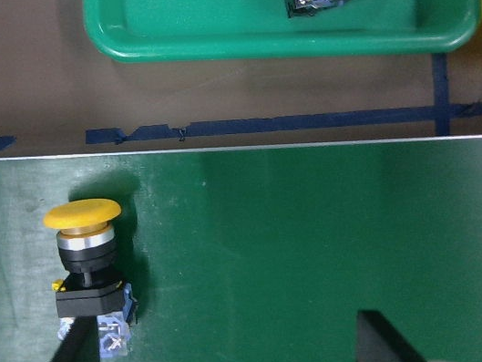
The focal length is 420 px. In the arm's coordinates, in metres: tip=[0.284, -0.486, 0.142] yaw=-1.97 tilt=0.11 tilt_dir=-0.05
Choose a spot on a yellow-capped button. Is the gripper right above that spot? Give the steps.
Yellow-capped button: pixel (76, 217)
Going straight down, the gripper lands at: (220, 271)
Gap right in the picture: about -0.072 m
Gap up in the picture: about 0.035 m
Picture right, in the arm's axes = (cos(yaw), sin(yaw)) = (cos(-1.97), sin(-1.97)) = (-0.389, -0.921)
Picture up, in the arm's axes = (-sin(yaw), cos(yaw)) = (0.921, -0.389)
Move = gap right * picture right + gap up * picture up = -0.072 * (-0.389, -0.921) + 0.035 * (0.921, -0.389) = (0.060, 0.053) m
Target = tip + move = (0.284, -0.486) + (0.060, 0.053) = (0.344, -0.433) m
Length of the move = sqrt(0.060^2 + 0.053^2) = 0.080 m
Lined up (within 0.02 m)? 0.080 >= 0.02, so no
